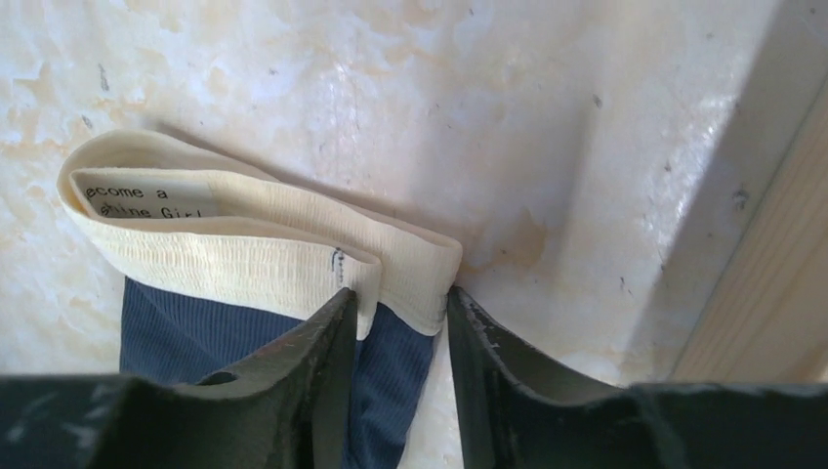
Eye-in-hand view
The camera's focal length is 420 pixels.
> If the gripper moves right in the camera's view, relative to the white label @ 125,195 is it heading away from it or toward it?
away from it
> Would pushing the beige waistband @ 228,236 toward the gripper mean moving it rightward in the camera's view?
yes
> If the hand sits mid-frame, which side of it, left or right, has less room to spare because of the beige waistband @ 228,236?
left
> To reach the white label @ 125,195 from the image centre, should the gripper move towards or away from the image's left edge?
towards
